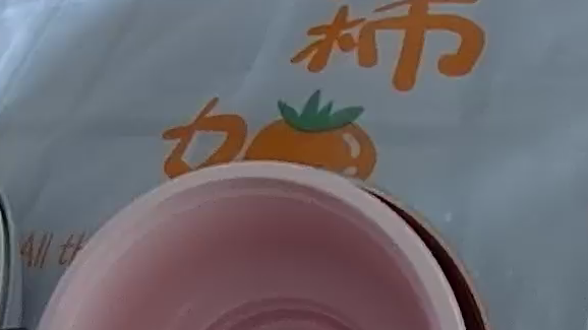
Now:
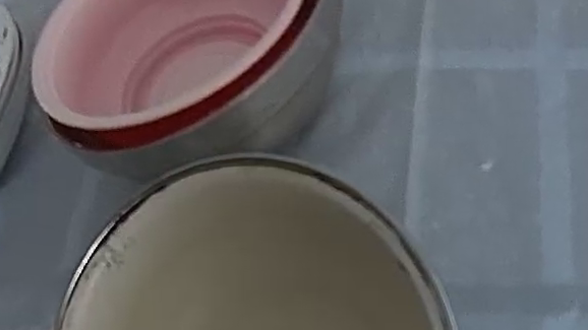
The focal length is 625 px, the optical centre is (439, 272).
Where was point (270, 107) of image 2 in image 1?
out of view
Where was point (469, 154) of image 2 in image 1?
out of view
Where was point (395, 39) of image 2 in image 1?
out of view
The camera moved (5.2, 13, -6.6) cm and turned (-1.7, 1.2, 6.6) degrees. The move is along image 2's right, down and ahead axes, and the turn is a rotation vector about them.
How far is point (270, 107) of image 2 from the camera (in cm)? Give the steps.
In image 1: out of view, so can't triangulate
Depth ≈ 19.9 cm
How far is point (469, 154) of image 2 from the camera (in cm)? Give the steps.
In image 1: out of view, so can't triangulate
Depth ≈ 23.5 cm
